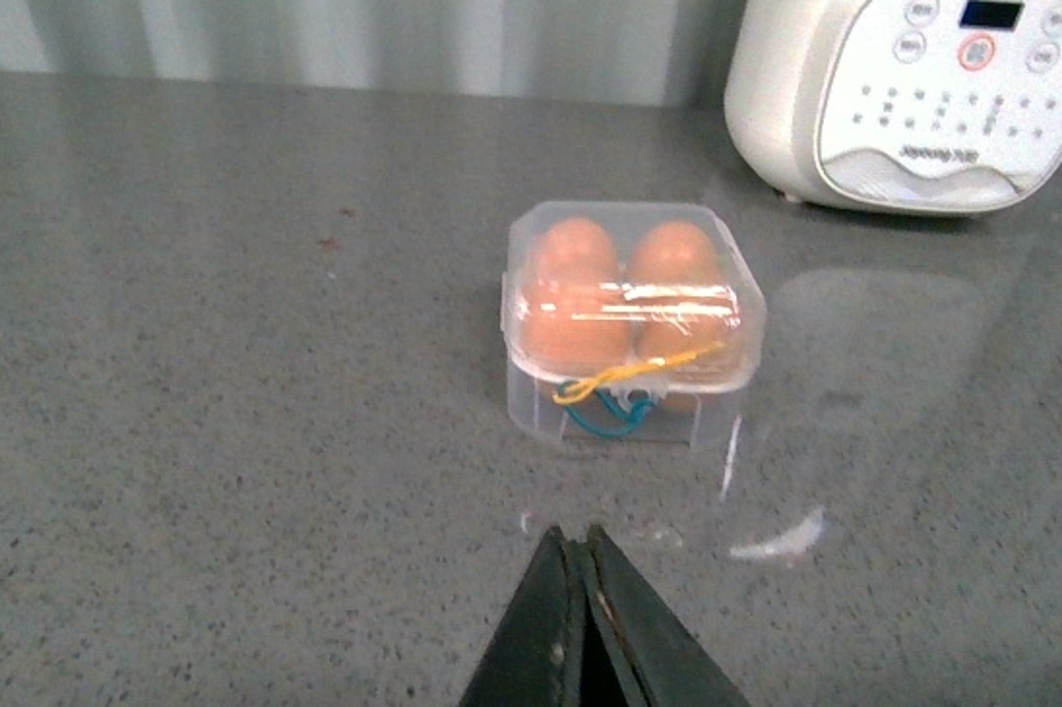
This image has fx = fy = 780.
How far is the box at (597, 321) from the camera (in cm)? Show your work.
True span ≈ 10.3 cm
Edges: (500, 319), (763, 326)
Span in the image = √((763 − 500)² + (326 − 319)²) = 263 px
Depth = focal length × true span ÷ span in the image = 780 × 10.3 ÷ 263 = 30.5 cm
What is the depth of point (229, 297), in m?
0.396
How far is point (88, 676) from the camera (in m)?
0.217
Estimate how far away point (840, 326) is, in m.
0.402
